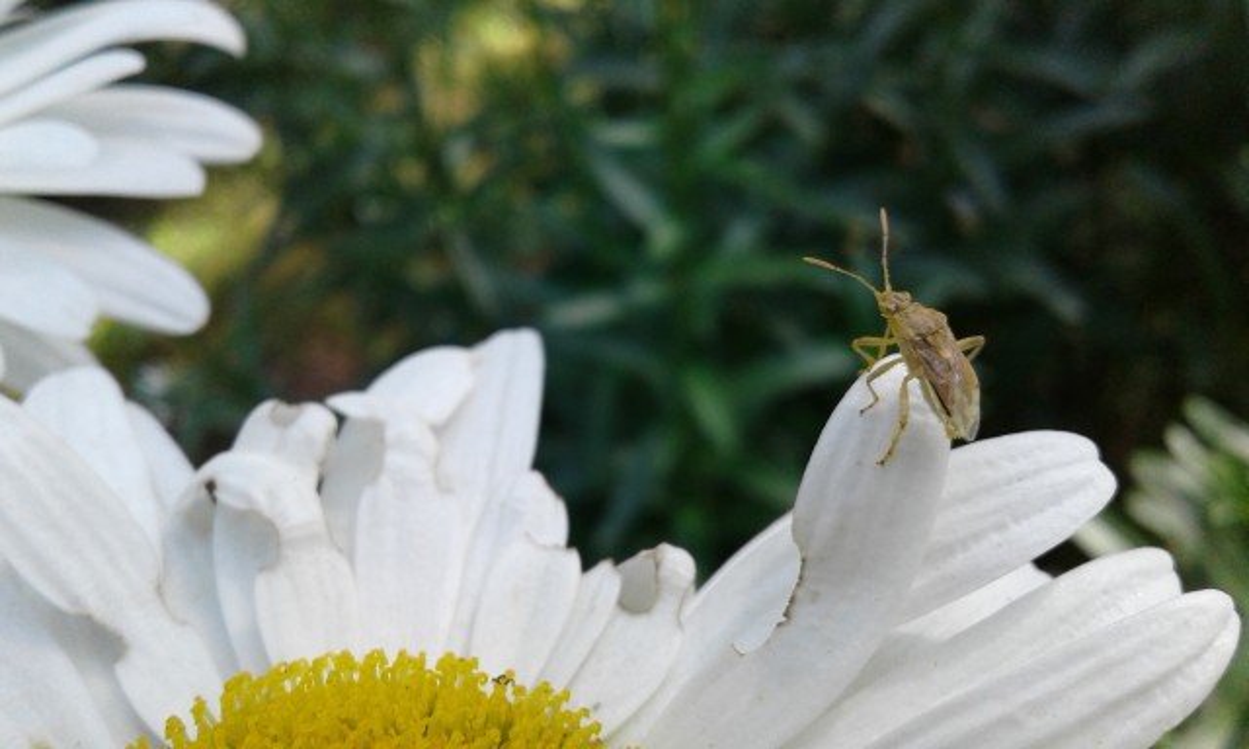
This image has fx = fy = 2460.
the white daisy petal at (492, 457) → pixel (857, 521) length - 0.027 m
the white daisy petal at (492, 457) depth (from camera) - 0.122 m
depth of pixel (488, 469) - 0.122 m
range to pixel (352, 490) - 0.120 m
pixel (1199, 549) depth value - 0.134 m
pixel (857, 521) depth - 0.101 m
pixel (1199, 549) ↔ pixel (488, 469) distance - 0.040 m
